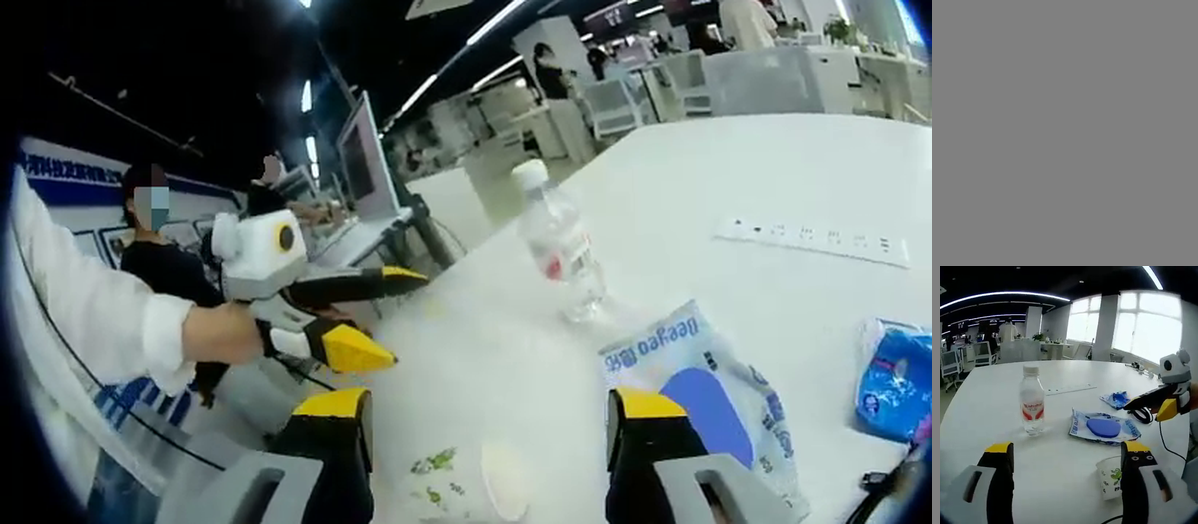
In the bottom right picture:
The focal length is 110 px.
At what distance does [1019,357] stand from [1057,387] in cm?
74.8

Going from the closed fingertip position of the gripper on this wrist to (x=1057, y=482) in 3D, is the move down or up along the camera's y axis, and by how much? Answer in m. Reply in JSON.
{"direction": "down", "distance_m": 0.119}

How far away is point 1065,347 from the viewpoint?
340.4 centimetres

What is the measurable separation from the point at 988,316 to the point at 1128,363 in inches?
242.03

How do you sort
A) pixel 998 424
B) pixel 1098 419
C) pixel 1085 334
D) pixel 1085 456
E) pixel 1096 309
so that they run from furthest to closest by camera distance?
pixel 1085 334
pixel 1096 309
pixel 1098 419
pixel 998 424
pixel 1085 456

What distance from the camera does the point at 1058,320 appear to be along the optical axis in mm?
4635

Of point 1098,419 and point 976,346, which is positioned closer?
point 1098,419

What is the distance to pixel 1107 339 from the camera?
271.1cm

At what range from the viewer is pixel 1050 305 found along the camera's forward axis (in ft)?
13.98

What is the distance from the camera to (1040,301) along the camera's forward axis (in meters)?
3.81

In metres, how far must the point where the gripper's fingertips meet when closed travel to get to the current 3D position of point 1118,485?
0.13

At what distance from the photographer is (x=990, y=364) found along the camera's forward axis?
6.108 ft

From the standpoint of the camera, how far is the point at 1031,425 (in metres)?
0.24

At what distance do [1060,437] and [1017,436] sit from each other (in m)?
0.11

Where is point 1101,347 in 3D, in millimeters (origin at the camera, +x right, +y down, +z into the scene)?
(932, -1355, 2949)

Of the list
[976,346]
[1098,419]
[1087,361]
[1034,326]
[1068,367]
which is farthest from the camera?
[1034,326]

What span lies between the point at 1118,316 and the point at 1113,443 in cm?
317.6

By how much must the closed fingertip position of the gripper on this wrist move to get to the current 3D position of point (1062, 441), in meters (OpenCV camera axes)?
(-0.011, 0.066, 0.141)

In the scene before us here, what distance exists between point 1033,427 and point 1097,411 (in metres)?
0.24

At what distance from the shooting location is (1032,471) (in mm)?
182

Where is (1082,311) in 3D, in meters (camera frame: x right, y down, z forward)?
(0.514, -3.059, 3.316)

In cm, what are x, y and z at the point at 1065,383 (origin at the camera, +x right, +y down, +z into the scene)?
(-2.0, -5.6, 57.3)

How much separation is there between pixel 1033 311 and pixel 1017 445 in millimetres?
6326

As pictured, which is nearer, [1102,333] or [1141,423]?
[1141,423]

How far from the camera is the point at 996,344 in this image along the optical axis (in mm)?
2095

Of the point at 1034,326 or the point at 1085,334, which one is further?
the point at 1034,326

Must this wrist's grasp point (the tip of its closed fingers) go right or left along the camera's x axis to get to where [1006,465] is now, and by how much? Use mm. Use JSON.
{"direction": "left", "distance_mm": 43}
